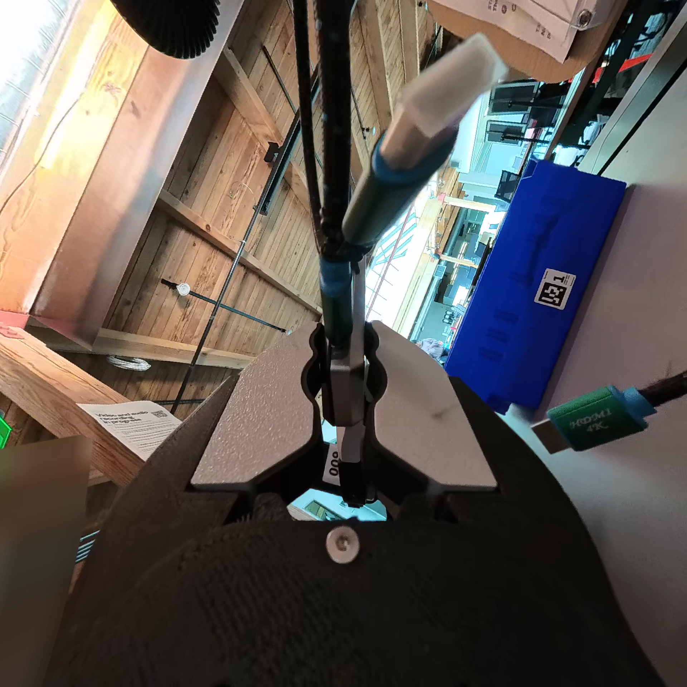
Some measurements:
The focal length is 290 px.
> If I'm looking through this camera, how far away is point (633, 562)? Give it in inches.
about 5.2 in
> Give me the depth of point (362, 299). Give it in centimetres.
about 10.8 cm
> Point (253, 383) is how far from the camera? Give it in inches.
about 3.6 in
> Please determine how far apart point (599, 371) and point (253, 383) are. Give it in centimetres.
about 26.1 cm
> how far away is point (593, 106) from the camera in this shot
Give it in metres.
about 1.533 m
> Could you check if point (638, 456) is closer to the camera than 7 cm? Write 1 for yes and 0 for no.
0
